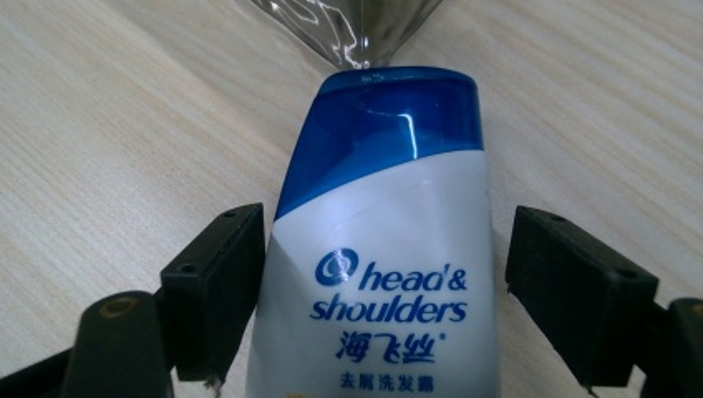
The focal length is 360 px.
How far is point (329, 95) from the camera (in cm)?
8.8
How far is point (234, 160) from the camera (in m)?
0.12
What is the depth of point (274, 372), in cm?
8.0
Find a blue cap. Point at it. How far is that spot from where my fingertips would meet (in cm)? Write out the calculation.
Where the fingertips would meet: pixel (379, 219), depth ~ 11.2 cm
Blue cap: pixel (393, 115), depth ~ 8.3 cm
Forward = object depth - fingertip depth = 8.3 - 11.2 = -2.9 cm
Right of the fingertips ~ 0.1 cm
Down from the fingertips ~ -2.6 cm
Total distance = sqrt(forward**2 + right**2 + down**2) = sqrt((-2.9)**2 + 0.1**2 + (-2.6)**2) = 3.9 cm
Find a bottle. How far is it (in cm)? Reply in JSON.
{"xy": [373, 325], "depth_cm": 7.4}
